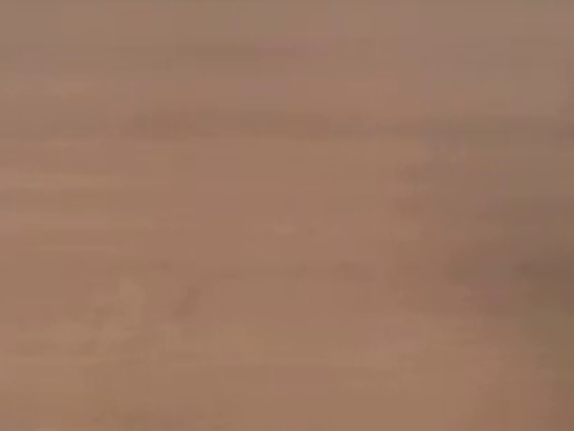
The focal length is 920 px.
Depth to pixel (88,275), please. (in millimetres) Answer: 448 mm
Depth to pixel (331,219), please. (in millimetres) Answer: 494 mm
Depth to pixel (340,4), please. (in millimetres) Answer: 747 mm
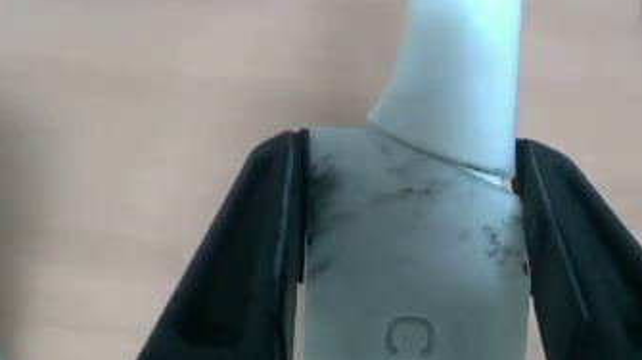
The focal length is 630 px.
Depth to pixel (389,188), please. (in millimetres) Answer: 126 mm
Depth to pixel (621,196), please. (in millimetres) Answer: 407 mm
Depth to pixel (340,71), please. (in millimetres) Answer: 478 mm
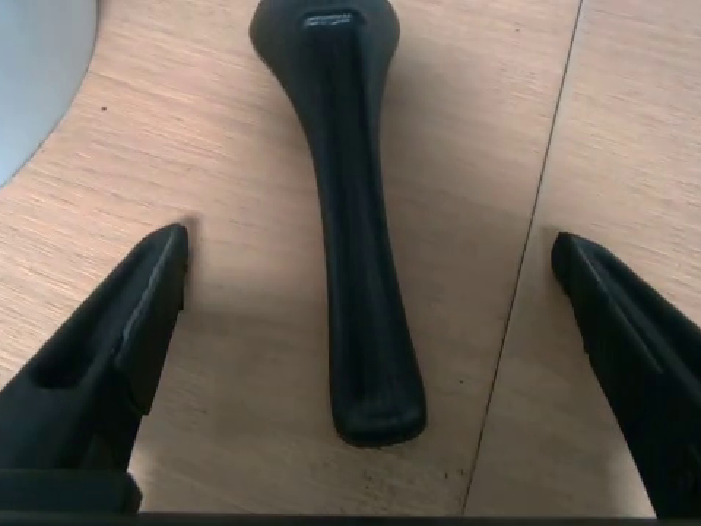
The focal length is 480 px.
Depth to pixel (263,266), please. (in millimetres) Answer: 135 mm
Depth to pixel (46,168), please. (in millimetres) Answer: 145 mm
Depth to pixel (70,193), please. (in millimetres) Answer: 142 mm
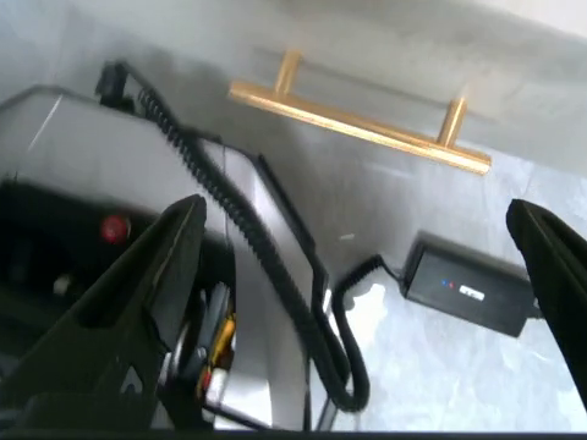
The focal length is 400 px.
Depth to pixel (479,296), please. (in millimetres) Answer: 628 mm
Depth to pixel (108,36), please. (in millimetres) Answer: 691 mm
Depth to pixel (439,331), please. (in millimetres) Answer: 657 mm
